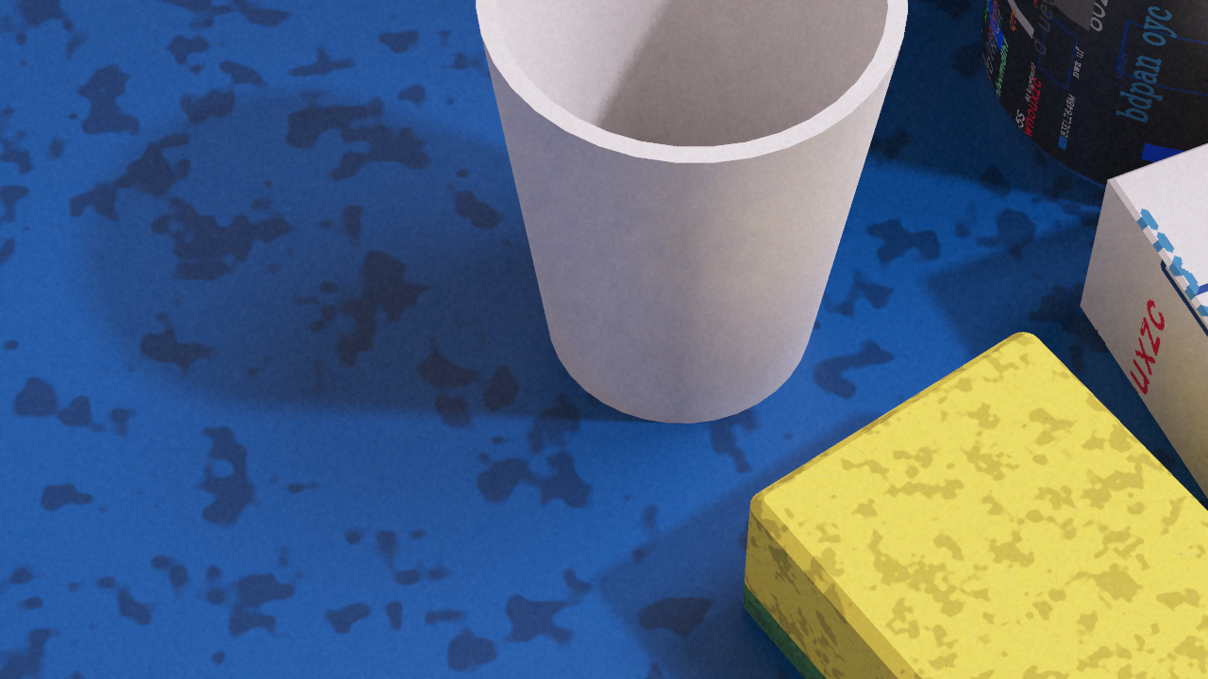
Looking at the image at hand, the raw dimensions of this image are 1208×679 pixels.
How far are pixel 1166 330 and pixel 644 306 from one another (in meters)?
0.087

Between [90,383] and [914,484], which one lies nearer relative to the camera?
[914,484]

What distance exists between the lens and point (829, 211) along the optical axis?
477mm

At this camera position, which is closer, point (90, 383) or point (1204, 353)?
point (1204, 353)

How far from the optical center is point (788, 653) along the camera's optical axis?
491 millimetres

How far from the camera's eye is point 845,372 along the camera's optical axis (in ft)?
1.725

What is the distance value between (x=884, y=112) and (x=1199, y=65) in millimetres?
68

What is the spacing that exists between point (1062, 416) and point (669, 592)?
0.070 meters

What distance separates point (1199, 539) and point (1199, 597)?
0.033 feet

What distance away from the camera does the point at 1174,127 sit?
0.524 m

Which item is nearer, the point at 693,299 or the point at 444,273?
the point at 693,299

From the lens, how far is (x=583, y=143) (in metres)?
0.450

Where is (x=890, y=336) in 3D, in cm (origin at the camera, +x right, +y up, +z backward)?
(4.9, 0.1, -53.0)

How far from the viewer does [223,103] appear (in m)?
0.560

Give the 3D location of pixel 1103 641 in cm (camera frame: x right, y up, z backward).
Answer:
(7.4, -4.5, -45.9)

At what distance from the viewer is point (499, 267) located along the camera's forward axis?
21.20 inches

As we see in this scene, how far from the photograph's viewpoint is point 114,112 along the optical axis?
55.8 cm

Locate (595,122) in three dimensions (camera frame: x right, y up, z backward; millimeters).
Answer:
(-2, 37, -518)

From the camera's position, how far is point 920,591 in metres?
0.464

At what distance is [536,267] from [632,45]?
0.132ft

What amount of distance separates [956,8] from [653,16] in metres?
0.088
